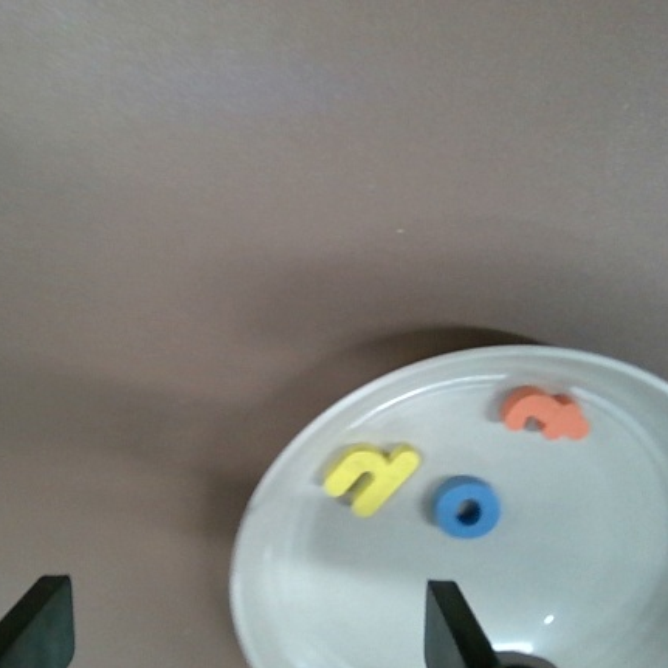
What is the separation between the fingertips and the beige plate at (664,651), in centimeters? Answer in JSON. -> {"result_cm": 19.0}
